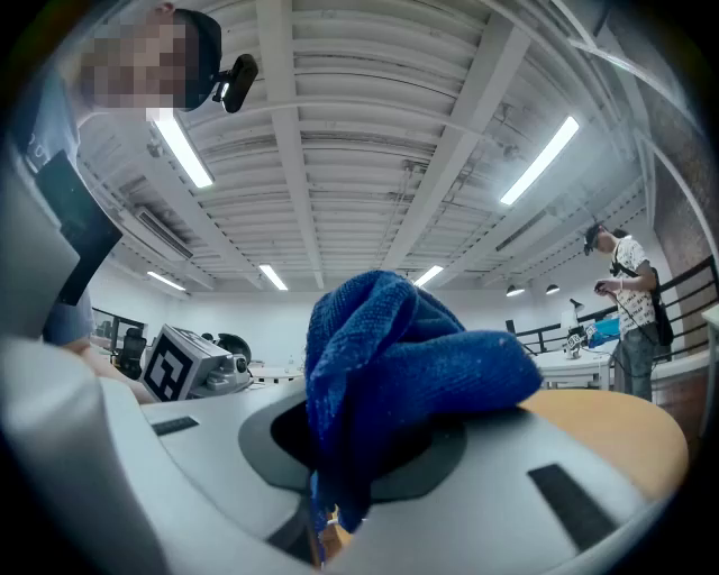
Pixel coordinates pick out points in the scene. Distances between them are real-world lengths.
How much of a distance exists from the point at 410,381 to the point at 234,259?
3720mm

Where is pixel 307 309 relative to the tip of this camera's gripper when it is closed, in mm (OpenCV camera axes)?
(-1190, 501, 3733)

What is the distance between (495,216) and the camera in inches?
89.74

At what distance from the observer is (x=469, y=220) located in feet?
8.017

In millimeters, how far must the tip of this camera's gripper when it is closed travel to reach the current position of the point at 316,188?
2197

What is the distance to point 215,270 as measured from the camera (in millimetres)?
3472

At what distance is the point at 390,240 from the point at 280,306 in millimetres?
2881

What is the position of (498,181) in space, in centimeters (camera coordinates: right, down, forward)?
(186.2, -139.4, 167.3)

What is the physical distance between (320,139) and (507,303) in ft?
18.469

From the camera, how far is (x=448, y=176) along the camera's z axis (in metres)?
1.441

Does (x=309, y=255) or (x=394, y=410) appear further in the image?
(x=309, y=255)

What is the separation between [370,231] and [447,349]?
2.799 metres

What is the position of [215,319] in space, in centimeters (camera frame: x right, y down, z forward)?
(-366.4, 86.7, 353.9)

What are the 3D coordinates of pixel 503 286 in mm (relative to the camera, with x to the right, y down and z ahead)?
(4197, 38, 4039)

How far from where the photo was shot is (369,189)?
1.922m

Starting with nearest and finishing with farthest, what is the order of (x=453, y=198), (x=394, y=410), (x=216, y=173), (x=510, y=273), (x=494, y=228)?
(x=394, y=410), (x=216, y=173), (x=453, y=198), (x=494, y=228), (x=510, y=273)

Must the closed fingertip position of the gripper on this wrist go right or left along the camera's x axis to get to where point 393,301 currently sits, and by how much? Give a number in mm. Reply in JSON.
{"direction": "right", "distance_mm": 23}

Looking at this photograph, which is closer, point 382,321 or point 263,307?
point 382,321

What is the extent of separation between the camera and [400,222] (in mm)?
2525

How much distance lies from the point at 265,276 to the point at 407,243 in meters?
3.274

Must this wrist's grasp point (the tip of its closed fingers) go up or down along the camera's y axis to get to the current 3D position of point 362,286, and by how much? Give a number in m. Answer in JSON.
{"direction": "up", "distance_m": 0.052}

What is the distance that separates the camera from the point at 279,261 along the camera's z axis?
134.22 inches

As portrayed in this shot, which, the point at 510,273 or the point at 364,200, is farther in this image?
the point at 510,273

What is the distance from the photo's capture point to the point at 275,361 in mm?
3379

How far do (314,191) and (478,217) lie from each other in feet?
8.393

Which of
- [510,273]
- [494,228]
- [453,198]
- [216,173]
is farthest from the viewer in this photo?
[510,273]

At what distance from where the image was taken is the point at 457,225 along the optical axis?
100.94 inches
